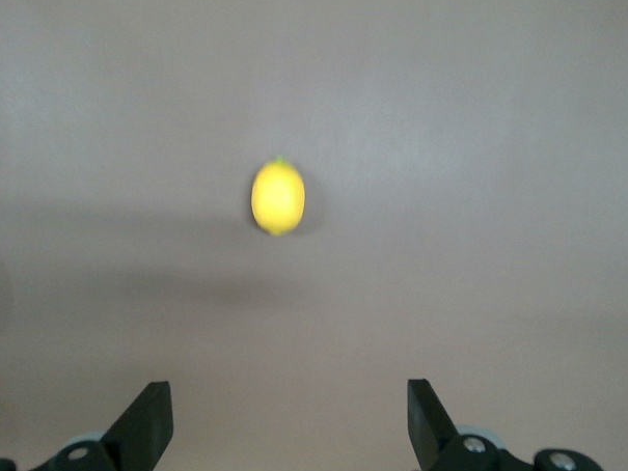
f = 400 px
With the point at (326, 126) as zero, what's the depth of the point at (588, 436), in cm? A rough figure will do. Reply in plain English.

by 8 cm

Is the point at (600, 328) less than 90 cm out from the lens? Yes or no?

Yes

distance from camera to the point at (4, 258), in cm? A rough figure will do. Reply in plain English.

Estimated at 51 cm.

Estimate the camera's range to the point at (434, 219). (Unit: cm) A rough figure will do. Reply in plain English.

Around 51 cm.

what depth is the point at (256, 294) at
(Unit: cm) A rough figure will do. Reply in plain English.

Looks like 52 cm.

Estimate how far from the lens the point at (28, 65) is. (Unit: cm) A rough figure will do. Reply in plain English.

Roughly 47 cm.

